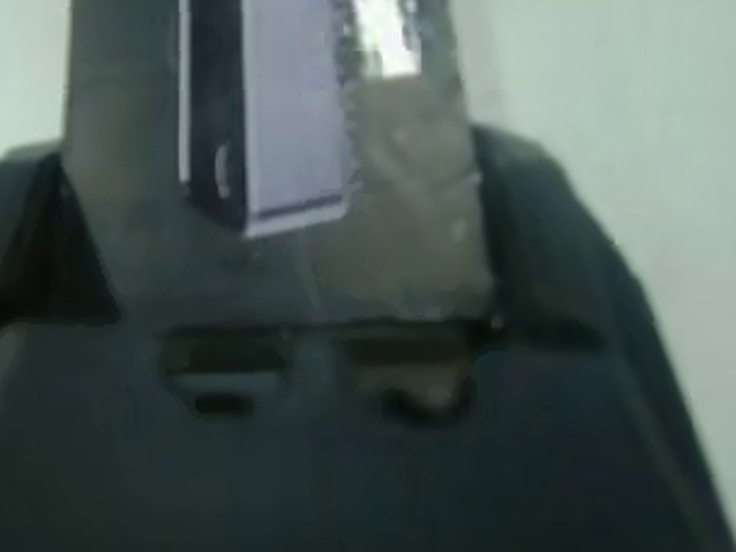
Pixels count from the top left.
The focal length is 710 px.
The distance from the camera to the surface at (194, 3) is 96 mm.
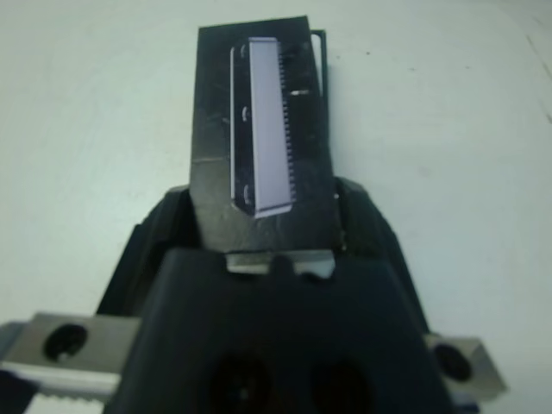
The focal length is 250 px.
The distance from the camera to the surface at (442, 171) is 139 mm.
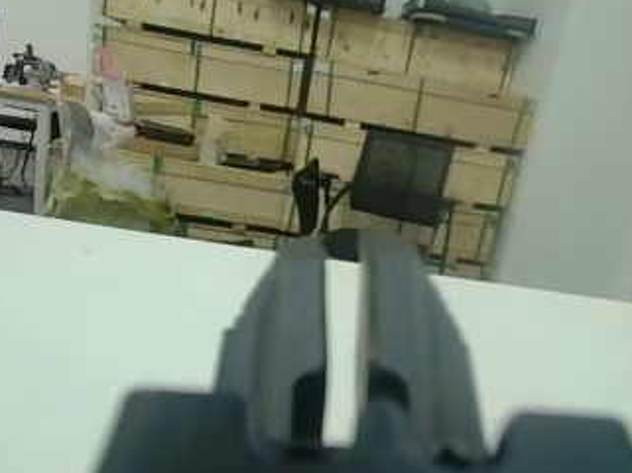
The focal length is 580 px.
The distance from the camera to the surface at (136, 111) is 3032 mm.
